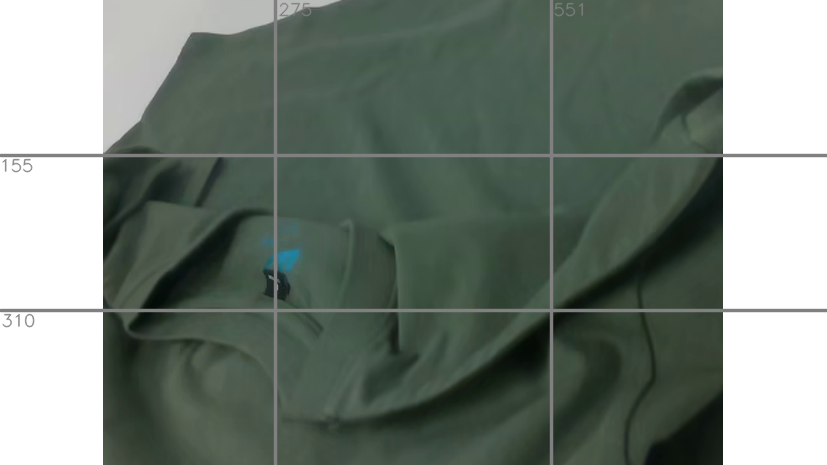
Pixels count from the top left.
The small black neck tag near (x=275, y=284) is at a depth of 0.384 m.
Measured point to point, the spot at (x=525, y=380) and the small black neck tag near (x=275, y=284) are 0.162 m apart.
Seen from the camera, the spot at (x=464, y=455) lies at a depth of 0.254 m.
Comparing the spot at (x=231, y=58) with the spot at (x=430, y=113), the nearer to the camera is the spot at (x=430, y=113).
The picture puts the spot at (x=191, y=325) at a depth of 0.393 m.
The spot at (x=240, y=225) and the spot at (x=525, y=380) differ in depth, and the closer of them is the spot at (x=525, y=380).
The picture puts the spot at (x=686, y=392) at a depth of 0.239 m.
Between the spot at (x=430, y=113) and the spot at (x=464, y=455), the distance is 0.226 m.
